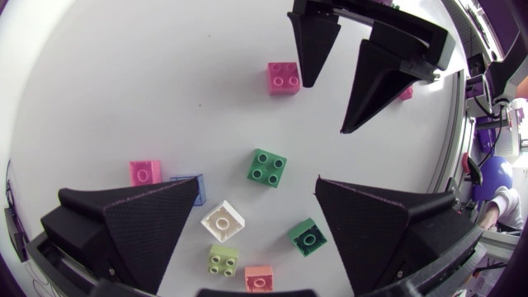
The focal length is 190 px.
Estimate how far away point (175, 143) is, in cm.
19.4
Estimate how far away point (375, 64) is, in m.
0.089
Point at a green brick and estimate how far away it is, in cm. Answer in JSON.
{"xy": [267, 167], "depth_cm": 17.7}
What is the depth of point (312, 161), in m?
0.198
